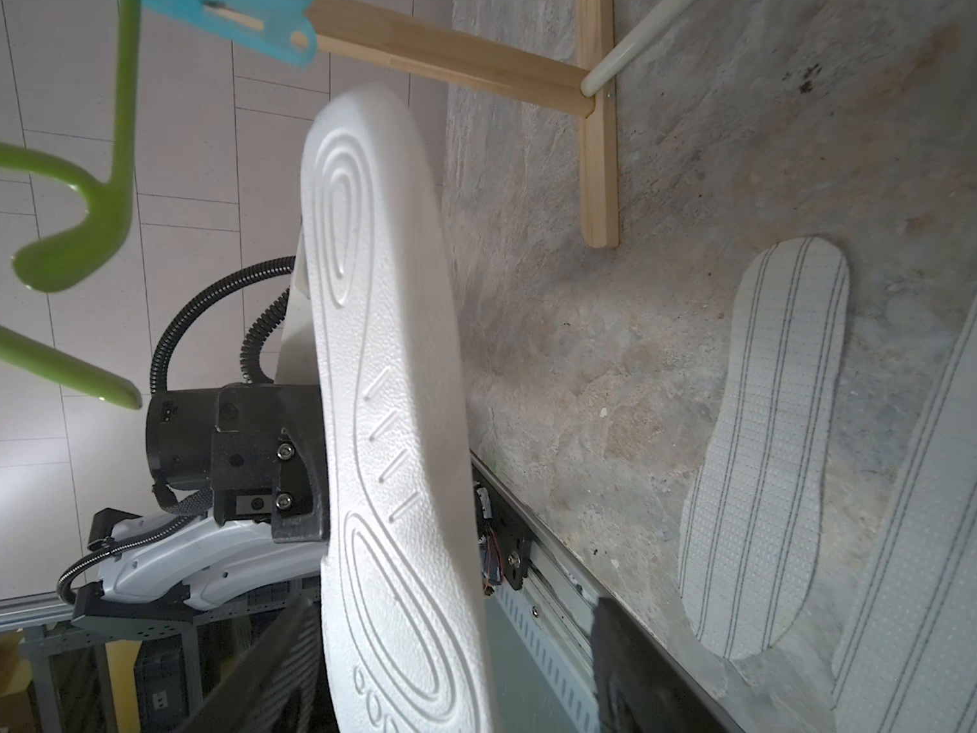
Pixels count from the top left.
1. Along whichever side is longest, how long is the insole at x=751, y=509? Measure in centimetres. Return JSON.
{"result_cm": 22.0}
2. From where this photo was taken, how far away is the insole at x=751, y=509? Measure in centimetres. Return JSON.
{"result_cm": 24.1}
